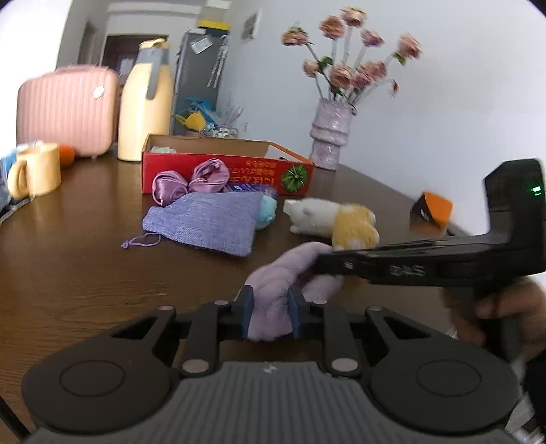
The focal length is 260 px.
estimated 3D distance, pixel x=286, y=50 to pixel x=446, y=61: 121 centimetres.
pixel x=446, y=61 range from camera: 54 centimetres.
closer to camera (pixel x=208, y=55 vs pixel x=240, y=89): Pixel x=240, y=89.
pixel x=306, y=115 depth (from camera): 131 centimetres.
